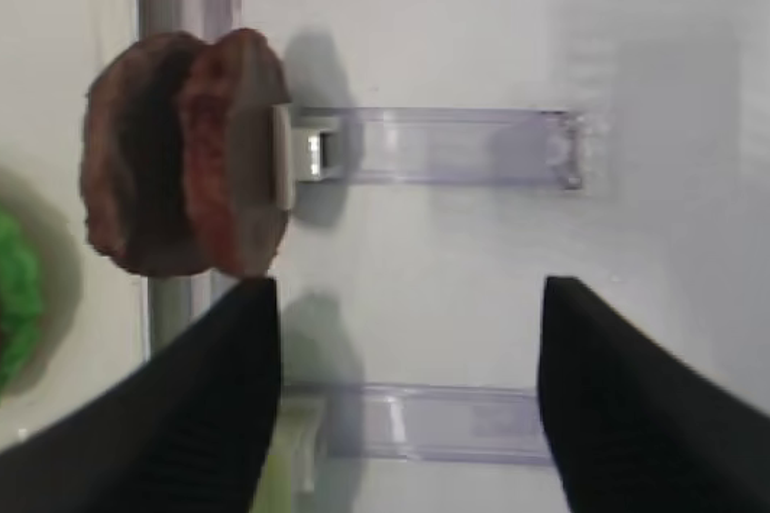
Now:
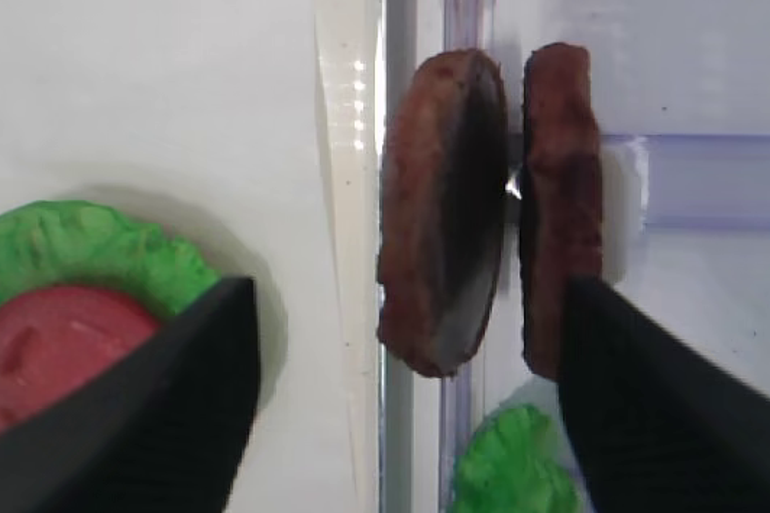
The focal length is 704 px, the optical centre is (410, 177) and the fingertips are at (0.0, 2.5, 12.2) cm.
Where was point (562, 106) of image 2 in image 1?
[207, 64]
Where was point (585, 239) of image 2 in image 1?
[209, 154]
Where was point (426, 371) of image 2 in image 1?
[126, 266]
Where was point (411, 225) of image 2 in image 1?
[95, 148]
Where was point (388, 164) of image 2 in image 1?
[87, 108]
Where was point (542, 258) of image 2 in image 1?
[187, 172]
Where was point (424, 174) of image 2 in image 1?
[104, 112]
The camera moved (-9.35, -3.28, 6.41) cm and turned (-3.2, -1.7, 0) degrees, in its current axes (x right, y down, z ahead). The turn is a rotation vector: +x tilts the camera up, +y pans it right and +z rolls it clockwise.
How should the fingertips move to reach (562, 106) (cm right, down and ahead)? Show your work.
In image 1: (207, 64)
Lens distortion: small
Without the rotation = (207, 64) rotated by (3.2, 1.7, 0) degrees = (227, 24)
Parallax in x = 227 - 562 = -335 px
Pixels from centre = 227 - 410 = -183 px
Depth = (focal length · move right - pixels from centre · move ahead) / parallax = (704 · (-9.35) - (-183) · 6.41) / (-335) = (-6582.4 - (-1173.03)) / (-335) = -5409.37 / (-335) = 16.1 cm
Right of the camera = (x - centre x) · depth / focal length = (562 - 410) · 16.1 / 704 = 3.5 cm
Down from the camera = (y - centre y) · depth / focal length = (106 - 177) · 16.1 / 704 = -1.6 cm
Offset = (right, down, depth) - fingertips = (3.5, -1.6, 16.1) - (0.0, 2.5, 12.2) = (3.5, -4.1, 3.9) cm
Would closing now pinch that exact spot? no
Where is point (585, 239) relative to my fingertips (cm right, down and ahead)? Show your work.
In image 1: (209, 154)
Lens distortion: small
Without the rotation = (209, 154) rotated by (3.2, 1.7, 0) degrees = (231, 115)
Parallax in x = 231 - 585 = -354 px
Pixels from centre = 231 - 410 = -179 px
Depth = (focal length · move right - pixels from centre · move ahead) / parallax = (704 · (-9.35) - (-179) · 6.41) / (-354) = (-6582.4 - (-1147.39)) / (-354) = -5435.01 / (-354) = 15.4 cm
Right of the camera = (x - centre x) · depth / focal length = (585 - 410) · 15.4 / 704 = 3.8 cm
Down from the camera = (y - centre y) · depth / focal length = (239 - 177) · 15.4 / 704 = 1.4 cm
Offset = (right, down, depth) - fingertips = (3.8, 1.4, 15.4) - (0.0, 2.5, 12.2) = (3.8, -1.1, 3.2) cm
Would closing now pinch that exact spot? no
